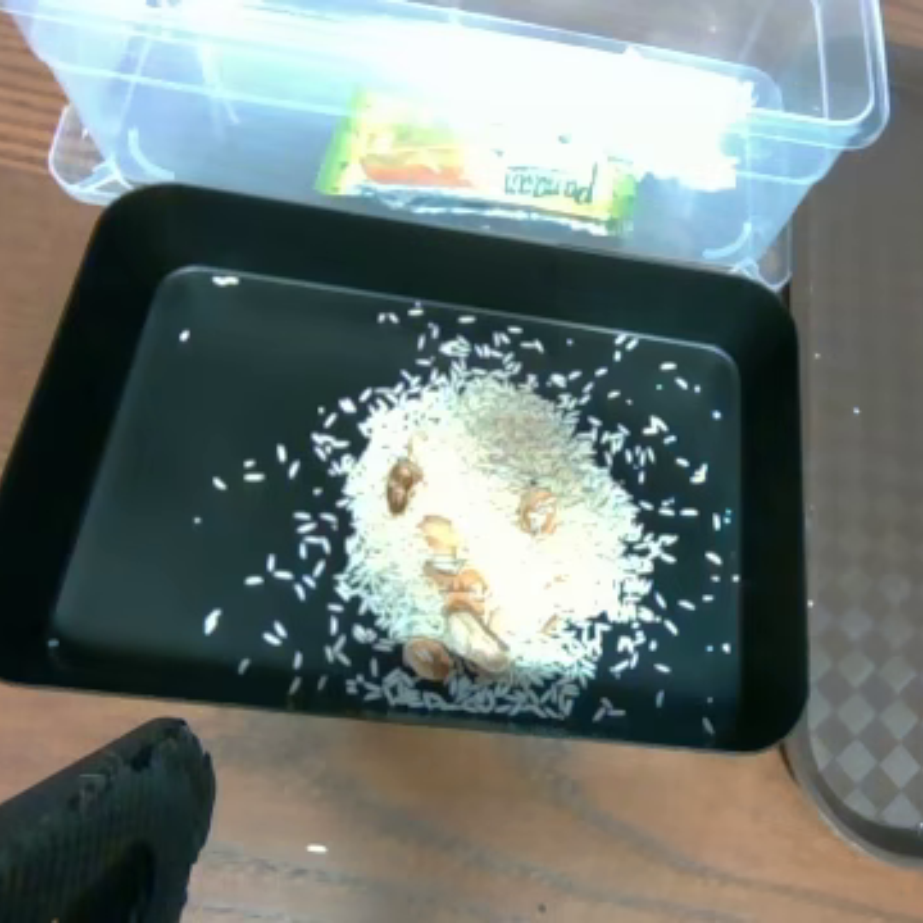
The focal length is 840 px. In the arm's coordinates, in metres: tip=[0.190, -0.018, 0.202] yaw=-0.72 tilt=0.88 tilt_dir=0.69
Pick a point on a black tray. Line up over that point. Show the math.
Black tray: at (119, 549)
Spot straight below the gripper: (458, 798)
Error right in the picture ≈ -0.126 m
Error up in the picture ≈ 0.081 m
Picture right, in the arm's axes = (cos(yaw), sin(yaw)) = (cos(-0.72), sin(-0.72)) = (0.752, -0.659)
Picture up, in the arm's axes = (-sin(yaw), cos(yaw)) = (0.659, 0.752)
Move = error right · picture right + error up · picture up = -0.126 · (0.752, -0.659) + 0.081 · (0.659, 0.752) = (-0.041, 0.144) m
Goal = tip + move = (0.190, -0.018) + (-0.041, 0.144) = (0.149, 0.126) m
Distance to move = √((-0.041)² + 0.144²) = 0.150 m
Lined up to begin with (within 0.02 m)? 0.150 ≥ 0.02, so no
